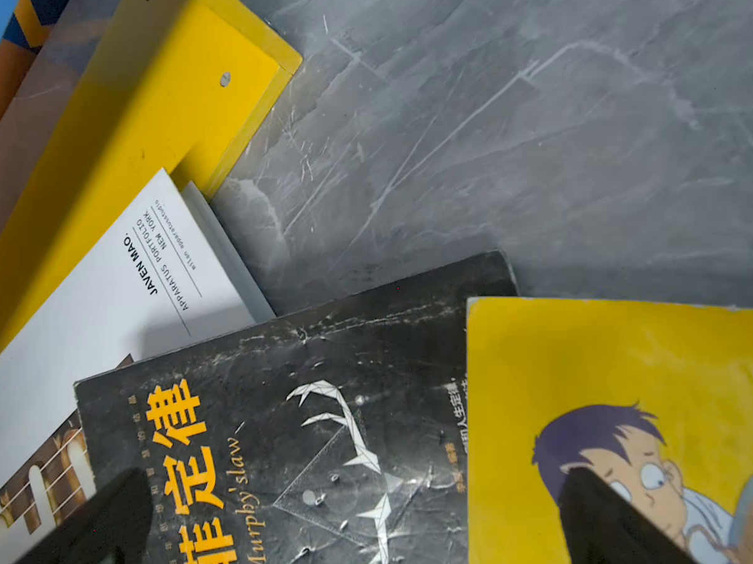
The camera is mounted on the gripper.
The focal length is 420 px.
The black book at (294, 428), compared to the white book at (148, 296), appears on the right side in the image.
The vertical direction in the picture that takes the black book at (294, 428) to the white book at (148, 296) is up.
